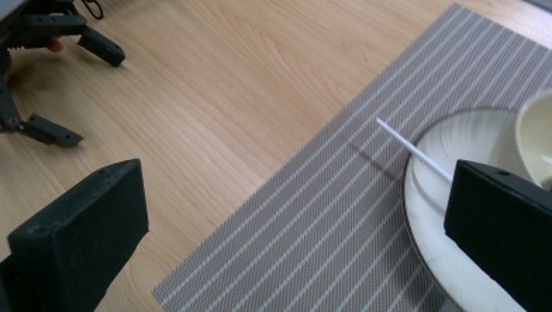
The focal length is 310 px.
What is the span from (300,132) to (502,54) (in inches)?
9.61

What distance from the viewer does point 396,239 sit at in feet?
0.769

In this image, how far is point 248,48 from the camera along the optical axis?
1.061 feet

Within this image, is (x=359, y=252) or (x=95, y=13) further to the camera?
(x=95, y=13)

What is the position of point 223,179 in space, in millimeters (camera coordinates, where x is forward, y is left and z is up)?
(252, 44, -19)

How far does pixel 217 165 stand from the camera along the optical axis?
0.849ft

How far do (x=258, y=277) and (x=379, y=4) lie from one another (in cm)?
33.3

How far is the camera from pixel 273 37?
33.2 cm

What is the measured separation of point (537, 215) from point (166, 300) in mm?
212

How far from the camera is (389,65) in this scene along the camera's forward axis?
318 millimetres

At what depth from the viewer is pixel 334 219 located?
0.786ft

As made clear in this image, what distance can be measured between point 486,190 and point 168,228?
0.210 m

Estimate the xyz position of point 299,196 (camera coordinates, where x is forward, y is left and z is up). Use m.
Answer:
(0.248, -0.019, -0.032)

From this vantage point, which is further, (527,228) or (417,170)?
(417,170)

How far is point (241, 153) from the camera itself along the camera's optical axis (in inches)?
10.40

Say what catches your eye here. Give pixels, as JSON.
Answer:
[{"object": "stick", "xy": [399, 135]}]

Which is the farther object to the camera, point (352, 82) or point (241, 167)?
point (352, 82)

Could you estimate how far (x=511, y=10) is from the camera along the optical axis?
0.366 meters
